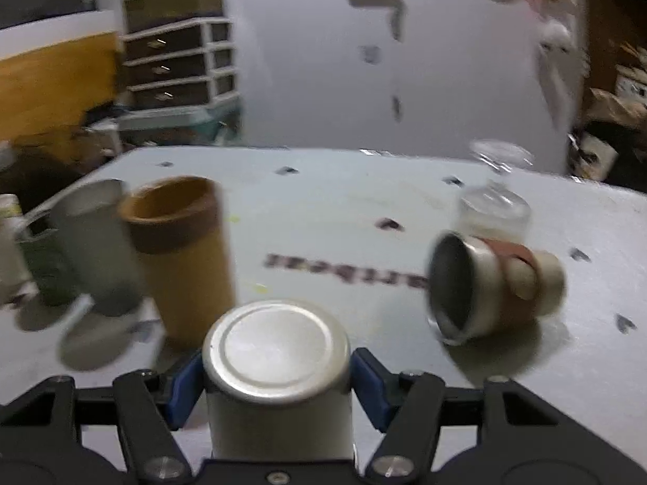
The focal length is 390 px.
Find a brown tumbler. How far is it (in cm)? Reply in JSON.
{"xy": [172, 217], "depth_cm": 23.2}
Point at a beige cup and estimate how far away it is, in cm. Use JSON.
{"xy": [487, 286], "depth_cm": 23.0}
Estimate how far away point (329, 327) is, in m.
0.125
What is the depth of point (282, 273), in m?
0.374
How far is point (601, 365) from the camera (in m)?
0.223
